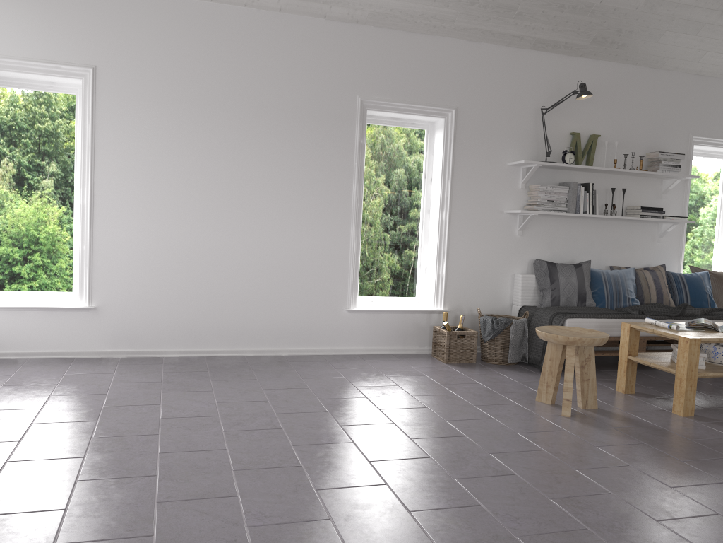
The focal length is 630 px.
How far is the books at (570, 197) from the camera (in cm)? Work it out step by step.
Endpoints: (568, 181), (569, 213)
True size: about 27.4 cm
Apparent size = sqrt((569 - 568)^2 + (213 - 181)^2) = 32 px
Distance from the camera = focal length * true size / apparent size = 630 * 27.4 / 32 = 539.4 cm
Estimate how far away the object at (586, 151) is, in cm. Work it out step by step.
Endpoints: (579, 132), (579, 165)
True size: about 28.8 cm
Apparent size = 165 - 132 = 33 px
Distance from the camera = focal length * true size / apparent size = 630 * 28.8 / 33 = 549.8 cm
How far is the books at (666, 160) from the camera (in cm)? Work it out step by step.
Endpoints: (646, 158), (681, 160)
True size: about 32.3 cm
Apparent size = sqrt((681 - 646)^2 + (160 - 158)^2) = 35 px
Distance from the camera = focal length * true size / apparent size = 630 * 32.3 / 35 = 581.4 cm
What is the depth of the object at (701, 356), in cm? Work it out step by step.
Endpoints: (671, 352), (706, 360)
True size: about 22.9 cm
Apparent size = sqrt((706 - 671)^2 + (360 - 352)^2) = 36 px
Distance from the camera = focal length * true size / apparent size = 630 * 22.9 / 36 = 400.8 cm
